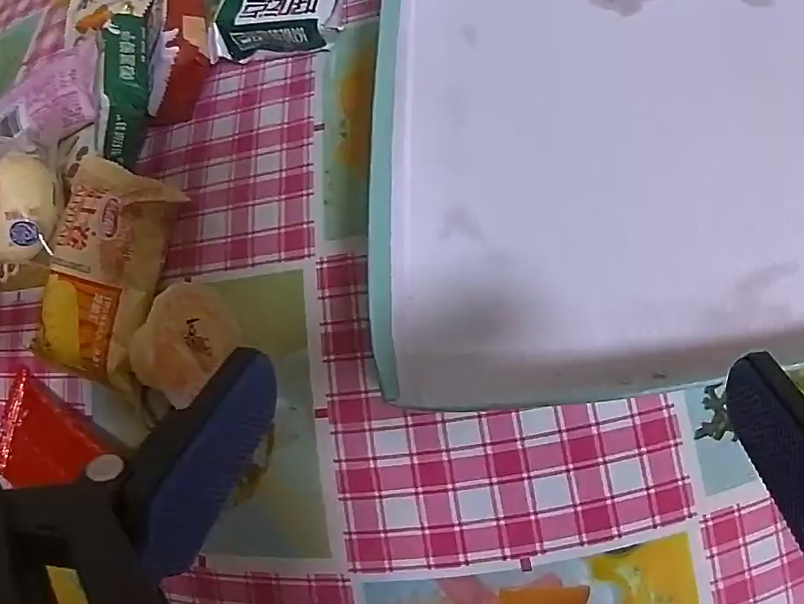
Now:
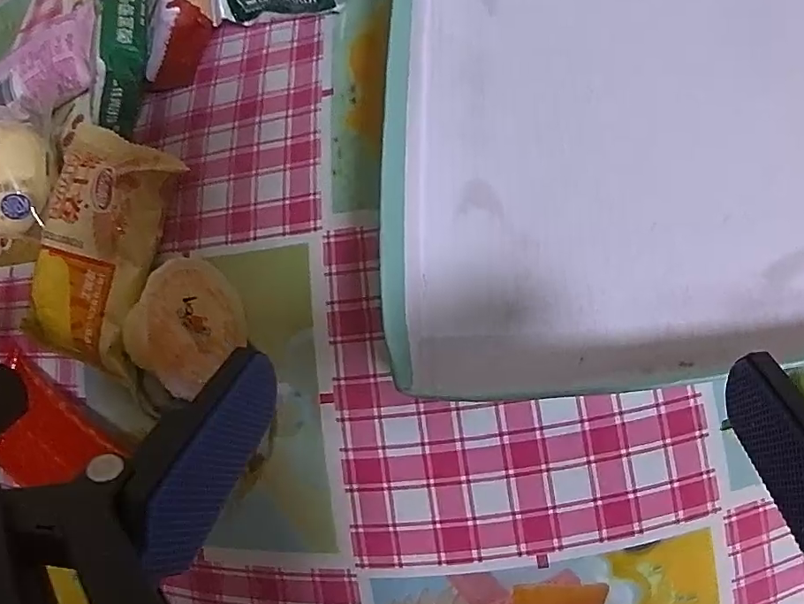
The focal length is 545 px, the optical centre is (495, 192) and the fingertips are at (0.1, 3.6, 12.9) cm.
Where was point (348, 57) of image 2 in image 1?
[338, 93]
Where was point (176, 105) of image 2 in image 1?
[176, 139]
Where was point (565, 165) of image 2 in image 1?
[541, 190]
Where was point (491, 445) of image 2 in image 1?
[475, 454]
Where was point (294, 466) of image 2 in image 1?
[290, 476]
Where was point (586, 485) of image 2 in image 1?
[565, 491]
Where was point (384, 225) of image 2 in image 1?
[372, 250]
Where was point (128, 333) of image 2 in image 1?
[134, 353]
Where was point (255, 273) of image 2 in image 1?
[253, 296]
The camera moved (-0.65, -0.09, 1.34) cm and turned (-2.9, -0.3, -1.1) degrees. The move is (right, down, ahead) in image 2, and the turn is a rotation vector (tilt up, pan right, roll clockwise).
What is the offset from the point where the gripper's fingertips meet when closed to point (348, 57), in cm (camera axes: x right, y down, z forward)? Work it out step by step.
Match in image 1: (338, 93)
Lens distortion: small
With the camera's turn undone = (338, 93) rotated by (2.9, 0.3, 1.1) degrees = (342, 61)
Shift in x = 342 − 348 = -6 px, too small to triangulate
Depth by eye ≈ 22.9 cm
Right of the camera ≈ -6.5 cm
Down from the camera ≈ -6.0 cm
Offset = (right, down, depth) − fingertips = (-6.5, -6.0, 22.9) − (0.1, 3.6, 12.9) = (-6.6, -9.6, 10.0) cm
Between the fingers? no
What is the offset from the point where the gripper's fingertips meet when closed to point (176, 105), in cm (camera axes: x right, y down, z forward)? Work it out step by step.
Match in image 1: (176, 139)
Lens distortion: too large to triangulate
Depth by eye ≈ 22.7 cm
Right of the camera ≈ -15.4 cm
Down from the camera ≈ -4.2 cm
Offset = (right, down, depth) − fingertips = (-15.4, -4.2, 22.7) − (0.1, 3.6, 12.9) = (-15.5, -7.8, 9.8) cm
Between the fingers? no
